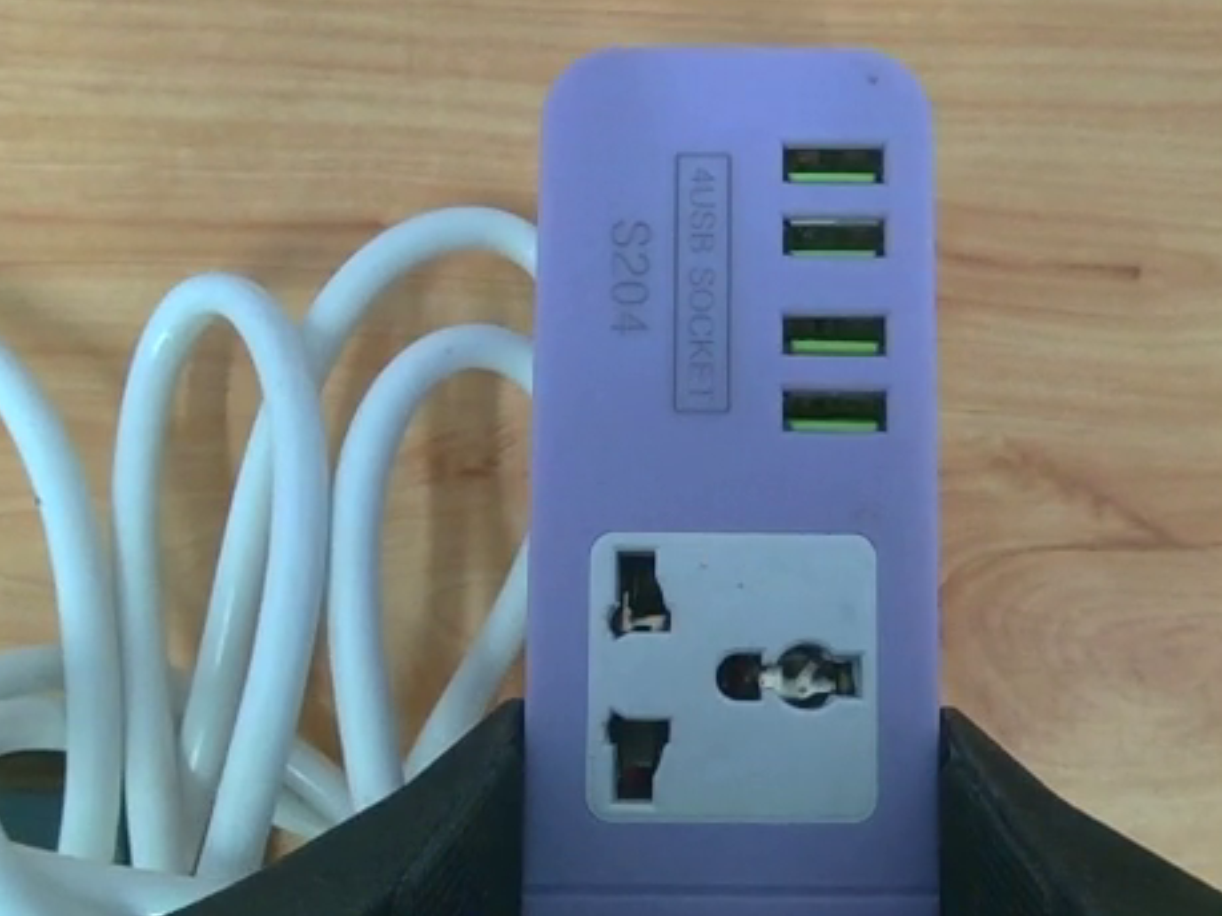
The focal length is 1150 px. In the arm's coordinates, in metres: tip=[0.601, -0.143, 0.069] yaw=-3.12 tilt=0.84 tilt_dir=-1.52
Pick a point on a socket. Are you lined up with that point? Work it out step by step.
Socket: at (736, 624)
Going straight down, the gripper lands at: (739, 725)
Offset right in the image ~ 0.000 m
Offset up in the image ~ 0.014 m
Image right, in the arm's axes = (cos(yaw), sin(yaw)) = (cos(-3.12), sin(-3.12)) = (-1.000, -0.022)
Image up, in the arm's axes = (-sin(yaw), cos(yaw)) = (0.022, -1.000)
Move = offset right * image right + offset up * image up = 0.000 * (-1.000, -0.022) + 0.014 * (0.022, -1.000) = (0.000, -0.014) m
Target = tip + move = (0.601, -0.143) + (0.000, -0.014) = (0.601, -0.157) m
Distance to move = sqrt(0.000**2 + (-0.014)**2) = 0.014 m
Lined up (within 0.02 m)? 0.014 < 0.02, so yes
